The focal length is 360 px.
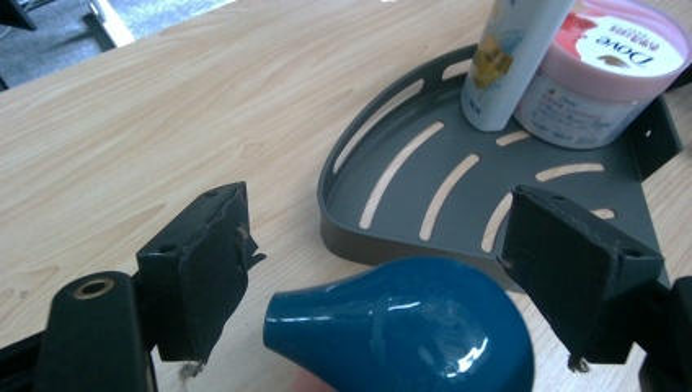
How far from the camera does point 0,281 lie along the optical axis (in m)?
0.217

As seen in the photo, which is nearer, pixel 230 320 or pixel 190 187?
pixel 230 320

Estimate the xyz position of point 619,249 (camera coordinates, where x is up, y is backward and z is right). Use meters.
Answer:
(-0.010, -0.068, 0.053)

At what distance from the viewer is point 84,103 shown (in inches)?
11.80

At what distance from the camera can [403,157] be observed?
27.0 centimetres

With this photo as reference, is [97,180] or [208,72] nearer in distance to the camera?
[97,180]

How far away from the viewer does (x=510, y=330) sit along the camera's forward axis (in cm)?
6.3

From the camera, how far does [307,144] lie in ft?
0.910

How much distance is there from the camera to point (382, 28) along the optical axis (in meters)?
0.360

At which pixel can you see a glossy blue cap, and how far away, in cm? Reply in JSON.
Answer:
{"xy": [400, 332], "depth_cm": 6.2}

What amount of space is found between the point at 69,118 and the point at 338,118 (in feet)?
0.731

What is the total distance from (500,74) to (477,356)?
22.5cm

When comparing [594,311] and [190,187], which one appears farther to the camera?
[190,187]

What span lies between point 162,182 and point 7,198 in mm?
106

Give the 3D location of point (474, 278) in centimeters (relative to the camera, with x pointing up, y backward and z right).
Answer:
(-1.6, -7.1, 2.6)

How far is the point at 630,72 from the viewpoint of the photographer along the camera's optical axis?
0.217m

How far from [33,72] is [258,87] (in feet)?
4.706

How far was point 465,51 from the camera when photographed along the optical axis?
0.923 feet

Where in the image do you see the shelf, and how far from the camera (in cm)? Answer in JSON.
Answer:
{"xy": [408, 183], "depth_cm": 25.7}
